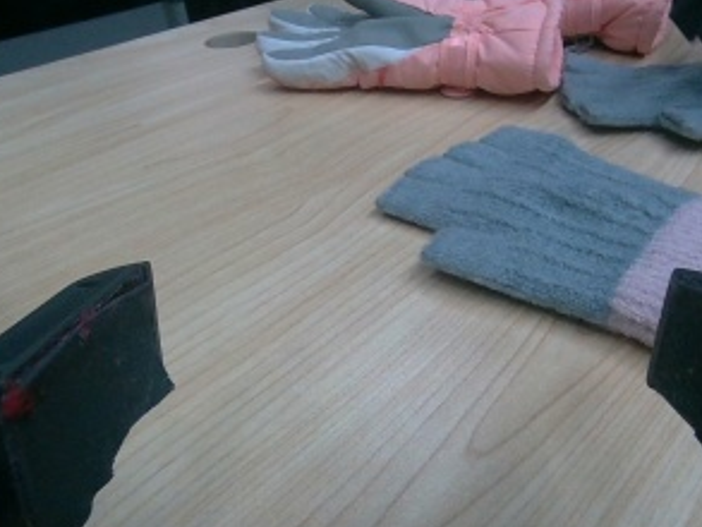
is the spot at x=444, y=156 closer than 5 inches to the camera
Return JSON.
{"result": false}
Depth estimate for the spot at x=188, y=34, please. (Unit: inches) No need to be exact. Return JSON.
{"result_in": 19}
2.8 inches — is the spot at x=552, y=456 closer than that to the camera? Return JSON.
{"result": false}
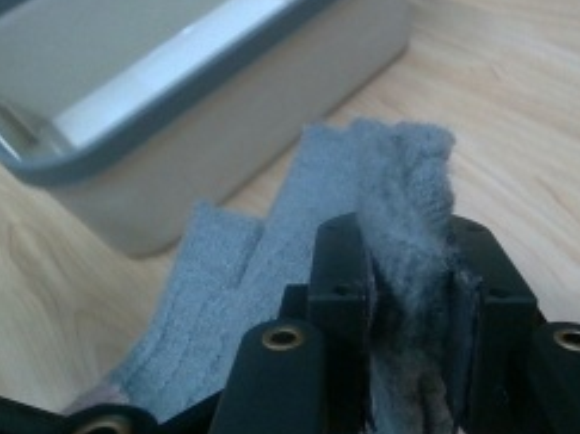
is the spot at x=414, y=420 closer than 8.1 inches to the camera
Return JSON.
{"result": true}
Depth estimate for the spot at x=256, y=203, please. (Unit: inches) No need to be exact. Return JSON.
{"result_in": 12}
30 inches — is the spot at x=471, y=46 closer than that to the camera? Return JSON.
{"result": true}
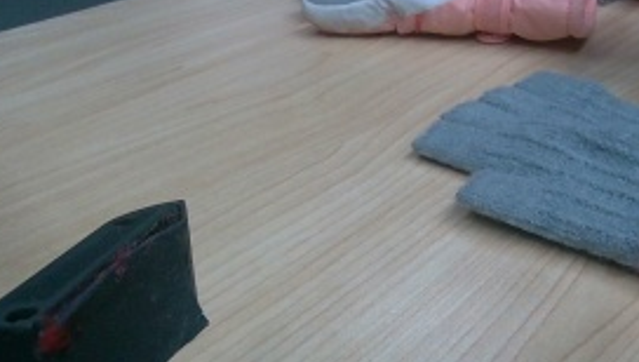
is the spot at x=156, y=1 closer than 24 inches to the camera
Return JSON.
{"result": true}
Depth estimate for the spot at x=189, y=1, please. (Unit: inches) No need to be exact. Return JSON.
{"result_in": 18}
3.3 inches — is the spot at x=400, y=283 closer than that to the camera? Return JSON.
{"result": false}
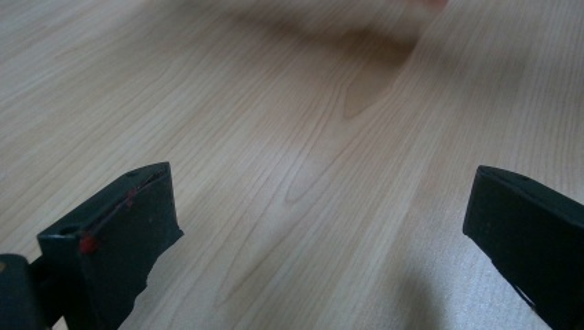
is the spot at x=120, y=91 closer than 10 inches to the camera
Return JSON.
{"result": true}
Depth estimate for the spot at x=353, y=138, please. (Unit: inches) No need to be exact. Return JSON.
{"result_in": 6}
16 inches — is the spot at x=115, y=40 closer than that to the camera? Return JSON.
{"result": true}
